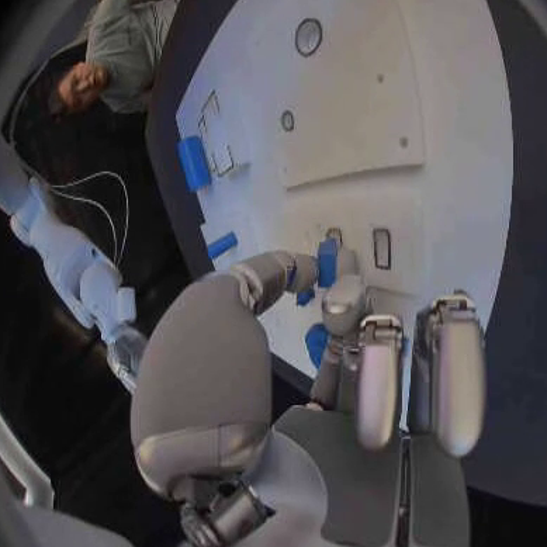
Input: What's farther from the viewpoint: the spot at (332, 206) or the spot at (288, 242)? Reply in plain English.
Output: It's the spot at (288, 242).
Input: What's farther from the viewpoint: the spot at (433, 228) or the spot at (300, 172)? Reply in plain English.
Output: It's the spot at (300, 172).
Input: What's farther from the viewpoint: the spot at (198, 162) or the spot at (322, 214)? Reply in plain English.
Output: It's the spot at (198, 162).
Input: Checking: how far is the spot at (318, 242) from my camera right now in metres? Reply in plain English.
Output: Depth: 0.155 m.
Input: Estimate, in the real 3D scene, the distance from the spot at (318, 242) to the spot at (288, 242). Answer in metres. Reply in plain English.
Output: I'd say 0.038 m.
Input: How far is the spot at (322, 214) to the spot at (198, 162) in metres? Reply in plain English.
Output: They're about 0.186 m apart.
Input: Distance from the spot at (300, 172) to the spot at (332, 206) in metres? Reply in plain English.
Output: approx 0.032 m
